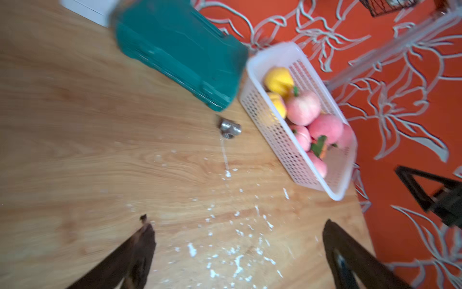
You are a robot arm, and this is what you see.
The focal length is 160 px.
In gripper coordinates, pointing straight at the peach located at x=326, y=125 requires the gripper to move down.
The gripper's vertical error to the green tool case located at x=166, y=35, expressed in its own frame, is 11.4 cm up.
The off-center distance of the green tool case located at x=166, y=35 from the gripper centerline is 12.5 cm left.
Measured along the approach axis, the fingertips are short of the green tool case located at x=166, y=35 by 28.7 cm.
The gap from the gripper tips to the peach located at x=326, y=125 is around 38.6 cm.
